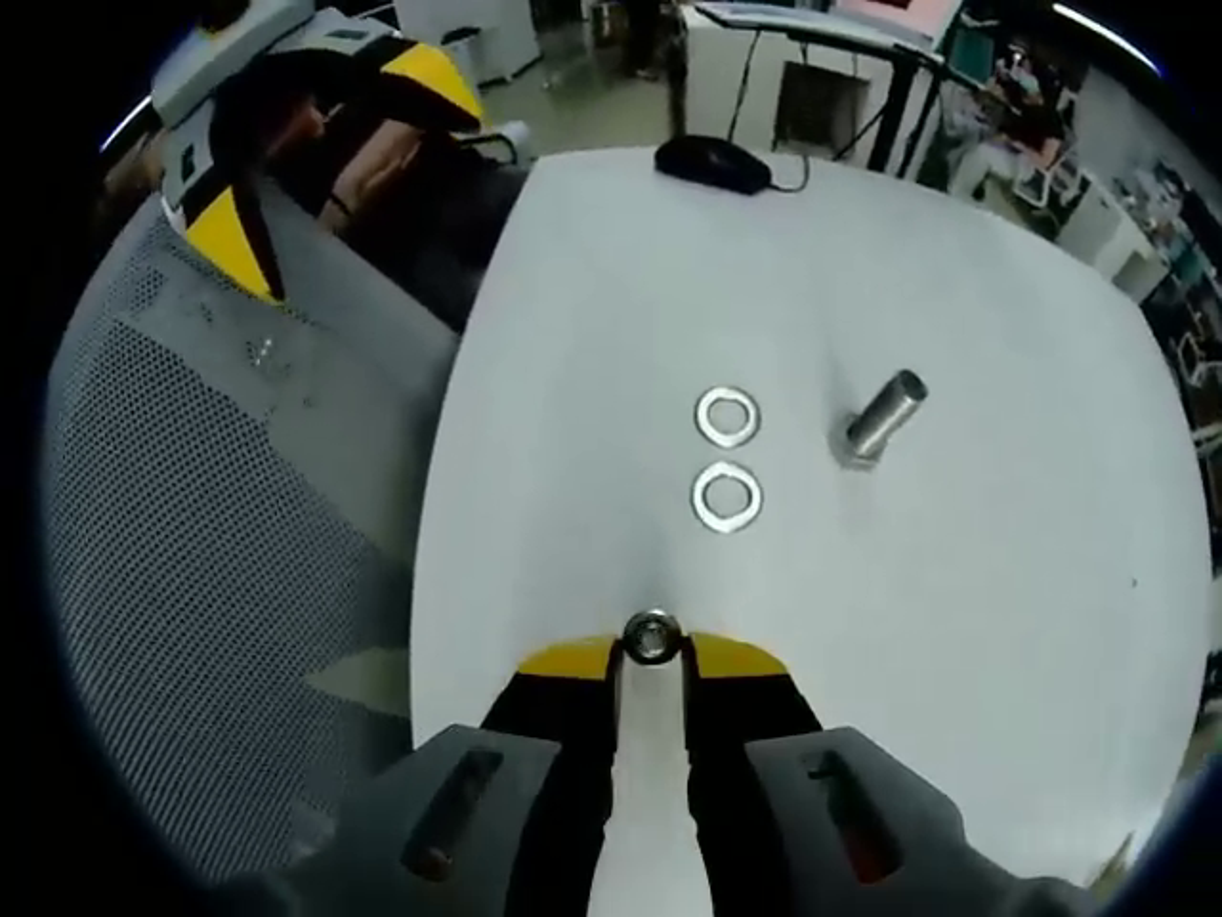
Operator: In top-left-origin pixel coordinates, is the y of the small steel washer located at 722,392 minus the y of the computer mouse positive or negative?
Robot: Positive.
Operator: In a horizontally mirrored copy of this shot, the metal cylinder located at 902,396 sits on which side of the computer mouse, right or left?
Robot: Left.
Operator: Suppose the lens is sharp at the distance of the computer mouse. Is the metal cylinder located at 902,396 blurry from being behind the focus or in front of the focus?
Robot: In front of the focus.
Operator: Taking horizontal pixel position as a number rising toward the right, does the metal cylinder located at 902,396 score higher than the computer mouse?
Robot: Yes.
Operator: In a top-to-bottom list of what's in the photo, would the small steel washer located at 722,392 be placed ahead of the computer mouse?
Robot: No.
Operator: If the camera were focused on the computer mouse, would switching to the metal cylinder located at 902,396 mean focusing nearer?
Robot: Yes.
